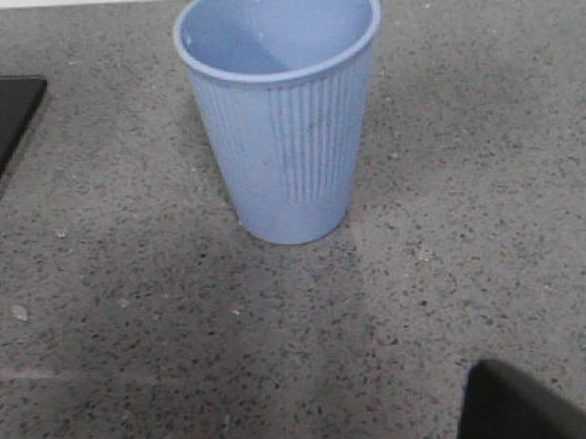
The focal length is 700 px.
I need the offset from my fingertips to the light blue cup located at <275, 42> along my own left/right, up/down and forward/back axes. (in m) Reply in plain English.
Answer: You'd move 0.028 metres right, 0.038 metres up and 0.228 metres forward.
